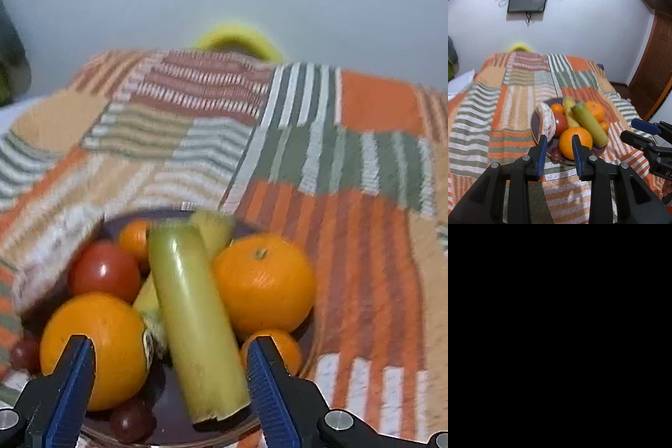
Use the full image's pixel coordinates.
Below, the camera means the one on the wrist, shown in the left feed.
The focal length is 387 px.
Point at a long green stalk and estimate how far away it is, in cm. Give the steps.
Position in the image: (194, 320)
Endpoints: (164, 329), (225, 311)
Size in the image = √((225 − 164)² + (329 − 311)²) = 64 px
True size ≈ 3.3 cm
Distance = focal length × true size ÷ size in the image = 387 × 3.3 ÷ 64 = 20.0 cm
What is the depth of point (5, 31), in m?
1.263
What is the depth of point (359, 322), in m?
0.235
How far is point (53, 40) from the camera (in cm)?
133.8
